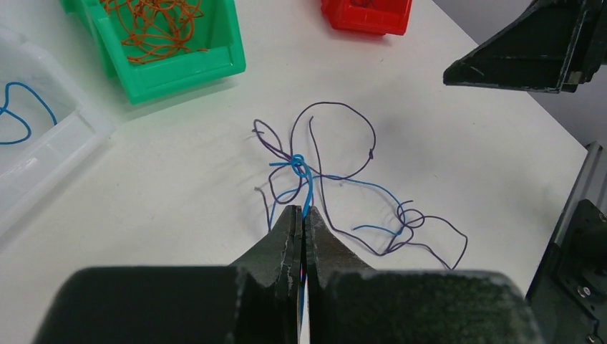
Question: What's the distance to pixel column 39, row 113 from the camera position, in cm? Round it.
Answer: 26cm

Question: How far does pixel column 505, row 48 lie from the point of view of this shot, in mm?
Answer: 235mm

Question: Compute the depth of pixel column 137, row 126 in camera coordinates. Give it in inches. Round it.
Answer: 11in

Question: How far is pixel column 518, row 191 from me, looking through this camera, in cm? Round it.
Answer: 44cm

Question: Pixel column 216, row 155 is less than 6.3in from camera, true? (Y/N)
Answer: N

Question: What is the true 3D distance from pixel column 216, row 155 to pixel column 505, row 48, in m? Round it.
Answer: 0.26m

